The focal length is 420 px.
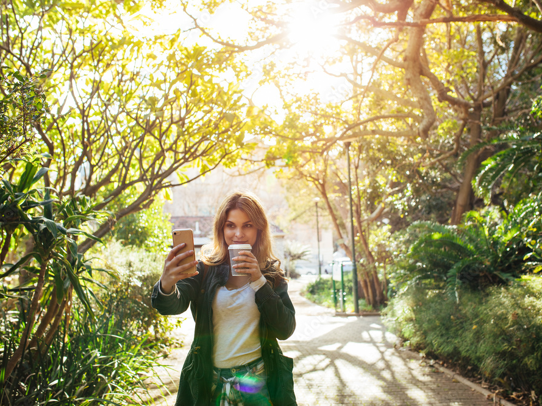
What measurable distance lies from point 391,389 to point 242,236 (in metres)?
4.12

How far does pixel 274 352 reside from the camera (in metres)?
2.24

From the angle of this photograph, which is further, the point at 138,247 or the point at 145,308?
the point at 138,247

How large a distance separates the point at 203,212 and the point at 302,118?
117ft

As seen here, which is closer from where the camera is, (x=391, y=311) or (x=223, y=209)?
(x=223, y=209)

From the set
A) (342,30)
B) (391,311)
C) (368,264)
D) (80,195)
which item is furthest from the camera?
(368,264)

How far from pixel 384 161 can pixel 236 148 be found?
8.86 m

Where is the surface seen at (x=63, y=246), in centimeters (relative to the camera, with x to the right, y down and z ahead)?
(-151, 32, 311)

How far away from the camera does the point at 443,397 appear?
499 centimetres

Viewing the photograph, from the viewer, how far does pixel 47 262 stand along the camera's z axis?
294 centimetres

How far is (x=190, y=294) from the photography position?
2.27 metres

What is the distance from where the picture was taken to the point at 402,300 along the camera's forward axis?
25.6ft

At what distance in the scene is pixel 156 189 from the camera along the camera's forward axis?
5076 millimetres

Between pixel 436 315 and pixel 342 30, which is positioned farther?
pixel 342 30

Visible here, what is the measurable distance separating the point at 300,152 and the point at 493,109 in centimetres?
485

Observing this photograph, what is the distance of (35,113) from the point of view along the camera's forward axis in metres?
2.73

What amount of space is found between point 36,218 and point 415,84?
258 inches

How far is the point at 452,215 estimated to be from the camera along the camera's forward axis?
11.0 m

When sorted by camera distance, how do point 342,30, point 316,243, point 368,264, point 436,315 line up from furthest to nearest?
point 316,243 > point 368,264 > point 342,30 > point 436,315

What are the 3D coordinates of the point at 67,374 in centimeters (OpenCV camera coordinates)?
(-166, 140, 351)

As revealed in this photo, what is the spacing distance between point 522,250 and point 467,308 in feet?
5.76

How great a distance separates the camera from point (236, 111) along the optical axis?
5237 mm

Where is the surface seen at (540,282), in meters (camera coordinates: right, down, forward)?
(3.26, 0.96, 5.03)
